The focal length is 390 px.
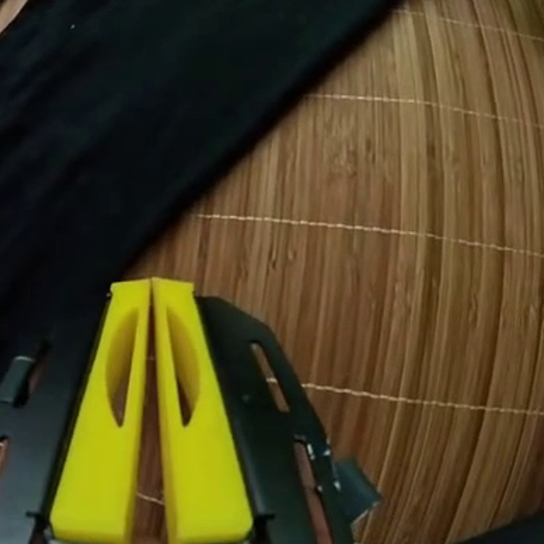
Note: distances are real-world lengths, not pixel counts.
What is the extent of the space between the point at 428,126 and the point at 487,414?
0.498 feet

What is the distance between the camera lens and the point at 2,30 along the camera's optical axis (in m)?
0.245

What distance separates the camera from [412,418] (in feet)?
0.630

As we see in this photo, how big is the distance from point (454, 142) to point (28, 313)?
0.268m

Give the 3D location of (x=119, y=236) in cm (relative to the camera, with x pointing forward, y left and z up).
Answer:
(21.1, 8.4, 2.1)

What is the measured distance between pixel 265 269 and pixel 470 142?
136 mm

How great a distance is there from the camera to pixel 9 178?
220 mm

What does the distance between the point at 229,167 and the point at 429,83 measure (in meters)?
0.127

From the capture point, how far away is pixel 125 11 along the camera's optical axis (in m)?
0.228

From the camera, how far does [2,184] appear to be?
220mm

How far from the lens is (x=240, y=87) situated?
0.216m

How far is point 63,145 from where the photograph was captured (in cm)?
22.0

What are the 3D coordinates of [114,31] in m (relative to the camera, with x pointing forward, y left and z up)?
(0.227, 0.096, 0.166)

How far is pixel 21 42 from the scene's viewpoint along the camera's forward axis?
233 mm

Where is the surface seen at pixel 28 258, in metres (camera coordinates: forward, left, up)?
(0.213, 0.148, 0.010)

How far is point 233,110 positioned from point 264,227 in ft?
0.229

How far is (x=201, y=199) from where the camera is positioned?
213 mm

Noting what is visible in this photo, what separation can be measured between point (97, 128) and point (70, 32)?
0.296 feet
